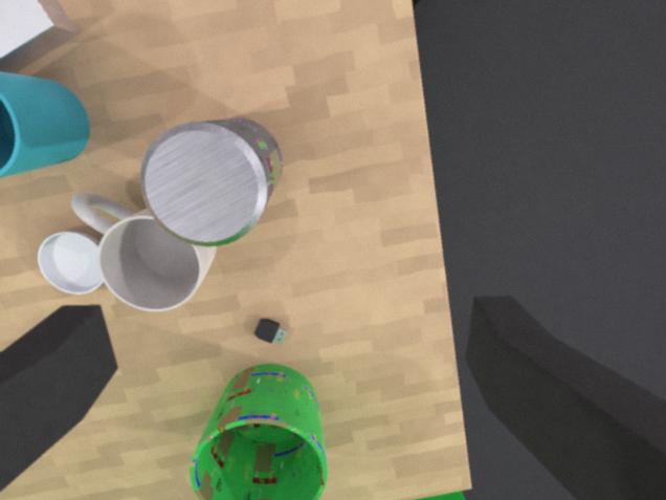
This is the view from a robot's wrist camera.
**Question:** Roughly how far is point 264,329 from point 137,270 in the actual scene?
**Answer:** 11.6 centimeters

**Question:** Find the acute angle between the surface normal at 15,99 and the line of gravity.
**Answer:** 89°

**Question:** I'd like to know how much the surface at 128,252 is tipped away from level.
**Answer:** 87°

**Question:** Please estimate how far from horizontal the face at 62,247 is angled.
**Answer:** 0°

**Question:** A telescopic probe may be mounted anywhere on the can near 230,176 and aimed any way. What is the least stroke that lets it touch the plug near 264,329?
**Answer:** 10.5 centimeters

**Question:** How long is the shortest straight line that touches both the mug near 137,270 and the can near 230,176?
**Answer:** 1.9 centimeters

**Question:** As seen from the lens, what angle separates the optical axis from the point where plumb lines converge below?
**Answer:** 19°

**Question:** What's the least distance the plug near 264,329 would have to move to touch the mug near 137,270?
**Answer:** 6.5 centimeters

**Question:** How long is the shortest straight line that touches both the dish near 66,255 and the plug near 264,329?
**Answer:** 13.2 centimeters

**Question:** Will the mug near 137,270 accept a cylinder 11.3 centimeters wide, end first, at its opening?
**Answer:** No

